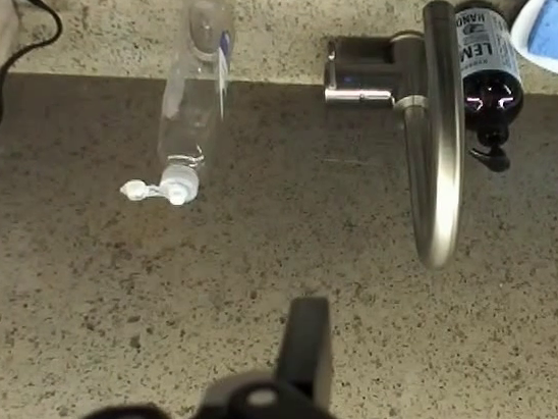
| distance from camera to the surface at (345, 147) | 82 cm |
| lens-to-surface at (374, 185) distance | 78 cm |
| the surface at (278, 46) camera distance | 85 cm |
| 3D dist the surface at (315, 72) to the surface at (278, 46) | 5 cm |
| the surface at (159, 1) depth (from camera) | 82 cm |
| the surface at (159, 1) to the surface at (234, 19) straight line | 8 cm |
